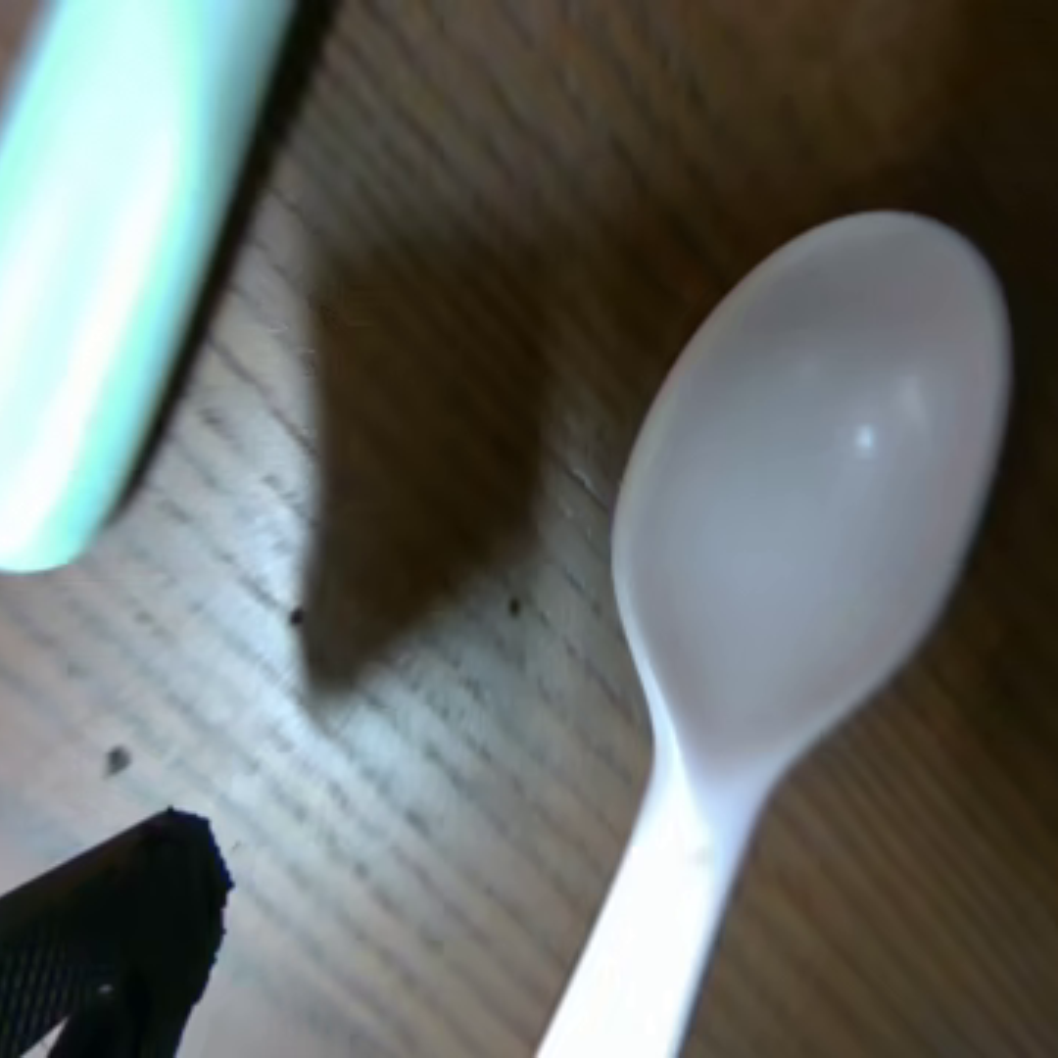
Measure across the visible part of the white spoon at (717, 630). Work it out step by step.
True size ≈ 3.0 cm
Opposite edges: (616, 590), (872, 692)
Size in the image = √((872 - 616)² + (692 - 590)²) = 276 px
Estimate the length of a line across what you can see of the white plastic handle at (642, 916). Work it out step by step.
True size ≈ 1.4 cm
Opposite edges: (606, 901), (710, 944)
Size in the image = √((710 - 606)² + (944 - 901)²) = 113 px
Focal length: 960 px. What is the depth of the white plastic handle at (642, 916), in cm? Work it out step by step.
Distance = focal length × true size / size in the image = 960 × 1.4 / 113 = 11.9 cm
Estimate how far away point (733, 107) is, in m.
0.08
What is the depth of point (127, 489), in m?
0.10
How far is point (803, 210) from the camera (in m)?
0.09
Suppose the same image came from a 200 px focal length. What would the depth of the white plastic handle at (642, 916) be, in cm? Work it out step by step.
Distance = focal length × true size / size in the image = 200 × 1.4 / 113 = 2.5 cm
